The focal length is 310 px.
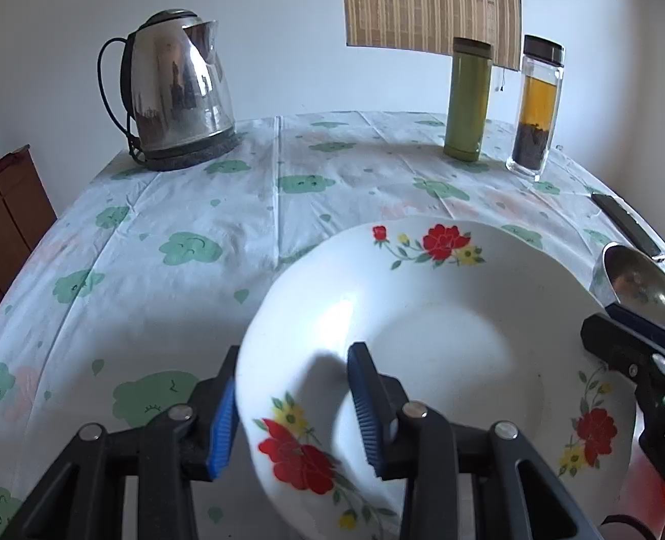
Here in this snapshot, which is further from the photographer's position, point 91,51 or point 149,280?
point 91,51

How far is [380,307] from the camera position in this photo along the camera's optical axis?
0.502ft

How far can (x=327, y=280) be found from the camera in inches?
5.61

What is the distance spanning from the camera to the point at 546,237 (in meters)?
0.276

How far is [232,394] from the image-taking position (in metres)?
0.090

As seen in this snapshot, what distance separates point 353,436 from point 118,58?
1.938 m

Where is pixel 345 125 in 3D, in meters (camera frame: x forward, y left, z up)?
(0.517, -0.028, 0.259)

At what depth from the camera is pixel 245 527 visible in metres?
0.102

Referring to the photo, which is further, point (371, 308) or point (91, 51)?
point (91, 51)

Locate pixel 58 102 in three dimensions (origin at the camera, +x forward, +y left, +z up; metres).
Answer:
(1.116, 1.614, 1.046)

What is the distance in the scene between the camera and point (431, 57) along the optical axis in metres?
1.428

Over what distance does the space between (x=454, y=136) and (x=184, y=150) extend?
0.395 m

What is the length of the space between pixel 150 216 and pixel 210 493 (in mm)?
288

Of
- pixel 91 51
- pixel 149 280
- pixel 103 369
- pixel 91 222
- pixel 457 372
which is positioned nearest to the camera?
pixel 457 372

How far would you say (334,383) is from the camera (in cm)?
12.6

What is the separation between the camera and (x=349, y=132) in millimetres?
483

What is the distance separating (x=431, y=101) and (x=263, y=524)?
197.9cm

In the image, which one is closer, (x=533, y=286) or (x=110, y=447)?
(x=110, y=447)

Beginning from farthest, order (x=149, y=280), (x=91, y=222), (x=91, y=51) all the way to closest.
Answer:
(x=91, y=51), (x=91, y=222), (x=149, y=280)

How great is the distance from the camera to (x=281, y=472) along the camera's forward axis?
77mm

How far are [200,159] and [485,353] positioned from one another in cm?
42.2

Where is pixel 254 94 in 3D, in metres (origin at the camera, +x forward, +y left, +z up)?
(1.436, 0.395, 0.941)

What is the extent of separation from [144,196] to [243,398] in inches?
13.70
